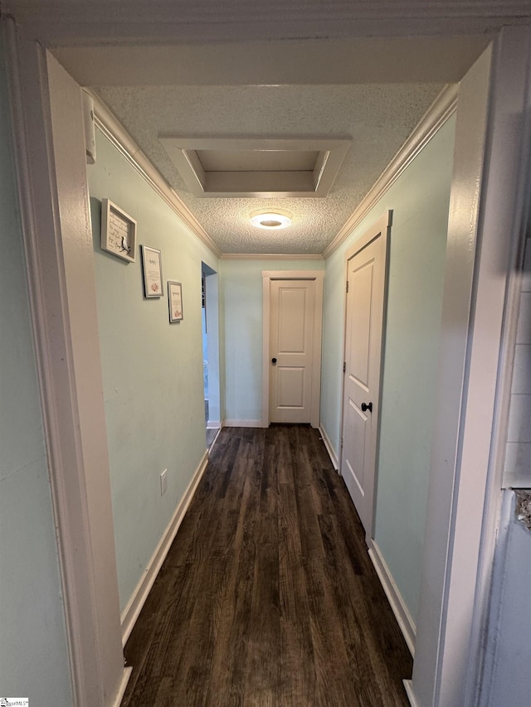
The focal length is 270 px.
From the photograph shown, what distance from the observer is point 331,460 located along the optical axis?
272 centimetres

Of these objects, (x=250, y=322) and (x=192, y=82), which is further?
(x=250, y=322)

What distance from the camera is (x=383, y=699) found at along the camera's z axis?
3.30 feet

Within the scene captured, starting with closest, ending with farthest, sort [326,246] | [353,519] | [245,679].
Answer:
[245,679] < [353,519] < [326,246]

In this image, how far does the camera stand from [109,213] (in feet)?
3.45

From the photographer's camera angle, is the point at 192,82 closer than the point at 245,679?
Yes

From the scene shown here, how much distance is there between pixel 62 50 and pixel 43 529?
124cm

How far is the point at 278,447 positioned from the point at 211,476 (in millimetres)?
831

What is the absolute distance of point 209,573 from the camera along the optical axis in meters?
1.50

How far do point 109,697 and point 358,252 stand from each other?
2515 millimetres

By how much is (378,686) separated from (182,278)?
2314mm

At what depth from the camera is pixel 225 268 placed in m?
3.36

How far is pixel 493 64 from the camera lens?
25.2 inches

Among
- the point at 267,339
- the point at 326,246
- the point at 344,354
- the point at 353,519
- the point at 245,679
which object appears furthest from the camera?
the point at 267,339

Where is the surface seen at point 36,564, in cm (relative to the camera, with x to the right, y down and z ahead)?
(-61, 56, 71)

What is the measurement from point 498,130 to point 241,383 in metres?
3.18

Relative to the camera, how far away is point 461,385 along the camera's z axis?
0.74 m

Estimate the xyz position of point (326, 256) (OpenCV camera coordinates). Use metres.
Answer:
(0.72, -1.15, 3.16)

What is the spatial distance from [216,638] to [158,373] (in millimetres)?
1280

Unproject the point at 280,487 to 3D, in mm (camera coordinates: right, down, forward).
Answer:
(124, 1148, 2289)

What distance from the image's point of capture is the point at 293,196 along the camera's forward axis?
5.36 feet

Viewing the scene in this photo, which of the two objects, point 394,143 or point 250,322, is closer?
point 394,143

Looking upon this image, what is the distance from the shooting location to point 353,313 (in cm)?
211
